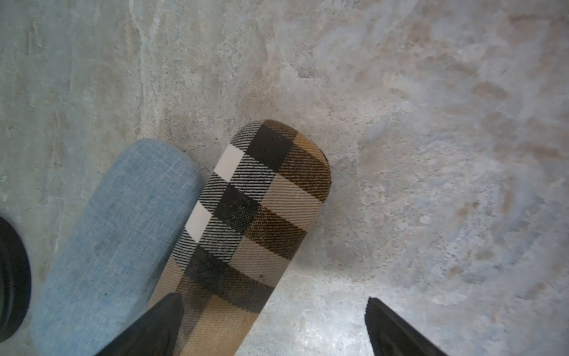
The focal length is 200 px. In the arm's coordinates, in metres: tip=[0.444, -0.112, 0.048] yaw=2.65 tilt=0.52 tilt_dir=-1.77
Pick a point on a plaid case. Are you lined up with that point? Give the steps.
Plaid case: pixel (255, 216)
Spot straight below the gripper: (278, 292)
Error right in the picture ≈ -0.010 m
Error up in the picture ≈ 0.037 m
Picture right, in the arm's axes = (cos(yaw), sin(yaw)) = (cos(2.65), sin(2.65)) = (-0.882, 0.472)
Picture up, in the arm's axes = (-sin(yaw), cos(yaw)) = (-0.472, -0.882)
Move = error right × picture right + error up × picture up = -0.010 × (-0.882, 0.472) + 0.037 × (-0.472, -0.882) = (-0.009, -0.037) m
New position = tip + move = (0.444, -0.112) + (-0.009, -0.037) = (0.435, -0.149) m
Length of the move = √((-0.009)² + (-0.037)²) = 0.038 m
Lined up (within 0.02 m)? 0.038 ≥ 0.02, so no
